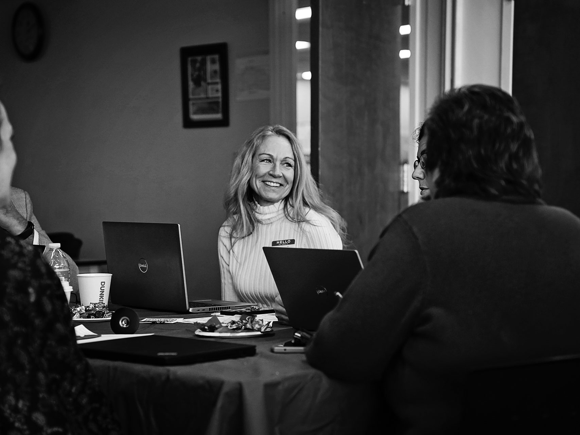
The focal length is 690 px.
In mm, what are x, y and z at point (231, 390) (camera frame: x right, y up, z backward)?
(-108, -322, -1283)

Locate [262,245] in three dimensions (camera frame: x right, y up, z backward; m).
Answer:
(-0.12, -0.12, -2.86)

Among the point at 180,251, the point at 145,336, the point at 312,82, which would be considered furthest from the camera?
the point at 312,82

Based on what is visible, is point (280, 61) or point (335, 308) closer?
point (335, 308)

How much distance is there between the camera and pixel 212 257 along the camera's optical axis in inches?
189

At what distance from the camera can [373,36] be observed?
3.75 metres

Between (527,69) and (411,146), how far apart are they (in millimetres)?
825

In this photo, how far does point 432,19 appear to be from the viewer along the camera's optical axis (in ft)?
12.3

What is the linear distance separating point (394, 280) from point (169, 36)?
4.06m

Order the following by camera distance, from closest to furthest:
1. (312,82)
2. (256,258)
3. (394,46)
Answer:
(256,258), (312,82), (394,46)

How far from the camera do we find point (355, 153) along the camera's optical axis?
3.58 metres

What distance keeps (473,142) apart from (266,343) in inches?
27.5

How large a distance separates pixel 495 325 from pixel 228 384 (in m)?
0.50

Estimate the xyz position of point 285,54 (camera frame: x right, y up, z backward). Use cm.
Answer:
(-3, 101, -430)

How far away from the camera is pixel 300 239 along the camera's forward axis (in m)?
2.85

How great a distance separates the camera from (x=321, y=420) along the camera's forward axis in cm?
134

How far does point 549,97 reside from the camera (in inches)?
124

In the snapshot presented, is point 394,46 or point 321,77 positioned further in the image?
point 394,46

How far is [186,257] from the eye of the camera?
4.92m

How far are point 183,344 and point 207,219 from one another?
3278mm

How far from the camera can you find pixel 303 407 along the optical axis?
1.32 meters

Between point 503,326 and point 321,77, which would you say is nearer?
point 503,326

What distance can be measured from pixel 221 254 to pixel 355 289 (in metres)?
1.69
